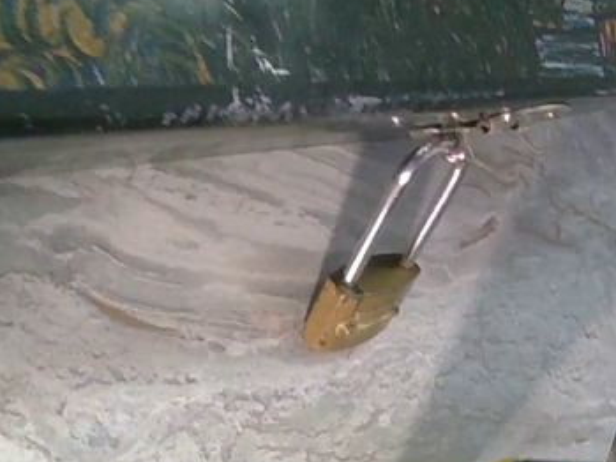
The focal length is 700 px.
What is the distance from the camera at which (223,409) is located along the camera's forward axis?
184 mm

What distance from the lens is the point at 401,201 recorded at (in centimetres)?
22.8

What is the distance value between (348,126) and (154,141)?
3.5 centimetres

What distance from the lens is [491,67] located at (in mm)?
122

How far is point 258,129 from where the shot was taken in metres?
0.095

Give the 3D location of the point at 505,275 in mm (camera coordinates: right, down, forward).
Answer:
(76, 17, 261)

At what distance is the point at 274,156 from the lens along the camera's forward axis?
19.8cm

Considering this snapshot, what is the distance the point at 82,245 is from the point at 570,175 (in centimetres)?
21.2

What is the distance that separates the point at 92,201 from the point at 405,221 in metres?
0.103

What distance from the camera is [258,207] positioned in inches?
7.63

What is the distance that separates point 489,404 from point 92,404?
15.0 centimetres

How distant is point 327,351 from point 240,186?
5.2cm

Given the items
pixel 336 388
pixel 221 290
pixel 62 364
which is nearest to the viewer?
pixel 62 364

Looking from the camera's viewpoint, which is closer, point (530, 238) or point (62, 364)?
point (62, 364)

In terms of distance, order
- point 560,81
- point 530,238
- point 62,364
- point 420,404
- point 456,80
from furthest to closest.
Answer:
point 530,238, point 420,404, point 62,364, point 560,81, point 456,80

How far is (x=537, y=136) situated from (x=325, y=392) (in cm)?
14.3

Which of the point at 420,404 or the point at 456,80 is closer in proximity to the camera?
the point at 456,80

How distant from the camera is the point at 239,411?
7.33 inches

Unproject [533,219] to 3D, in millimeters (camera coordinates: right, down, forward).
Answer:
(91, -5, 275)

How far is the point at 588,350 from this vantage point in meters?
0.297

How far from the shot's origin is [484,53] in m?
0.121

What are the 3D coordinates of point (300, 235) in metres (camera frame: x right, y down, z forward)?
(-0.002, 0.001, 0.202)

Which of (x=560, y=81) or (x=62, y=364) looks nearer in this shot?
(x=560, y=81)
